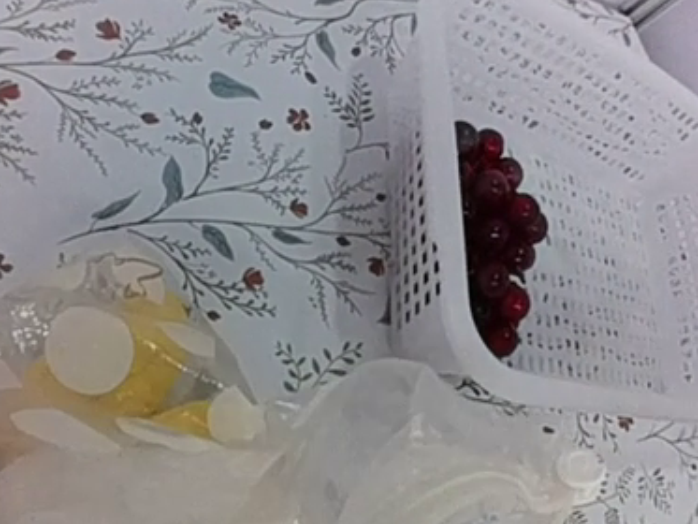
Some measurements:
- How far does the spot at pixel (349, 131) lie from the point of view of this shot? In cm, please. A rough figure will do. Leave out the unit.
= 39
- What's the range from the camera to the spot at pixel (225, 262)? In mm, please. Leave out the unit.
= 321
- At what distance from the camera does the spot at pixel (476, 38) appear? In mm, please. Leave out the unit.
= 383
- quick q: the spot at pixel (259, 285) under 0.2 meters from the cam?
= no
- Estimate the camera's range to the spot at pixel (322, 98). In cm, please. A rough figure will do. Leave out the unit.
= 39
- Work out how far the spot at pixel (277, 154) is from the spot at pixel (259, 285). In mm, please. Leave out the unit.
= 82
